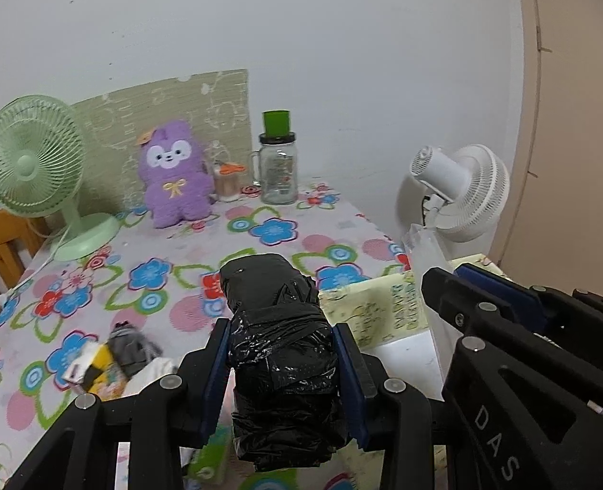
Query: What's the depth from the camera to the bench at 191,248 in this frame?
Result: Roughly 464mm from the viewpoint.
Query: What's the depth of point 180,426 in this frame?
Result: Roughly 60mm from the viewpoint.
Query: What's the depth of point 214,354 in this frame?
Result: Roughly 90mm from the viewpoint.
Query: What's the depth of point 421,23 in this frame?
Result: Roughly 611mm from the viewpoint.
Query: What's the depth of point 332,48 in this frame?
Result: Roughly 596mm from the viewpoint.
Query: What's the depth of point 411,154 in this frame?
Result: Roughly 823mm from the viewpoint.
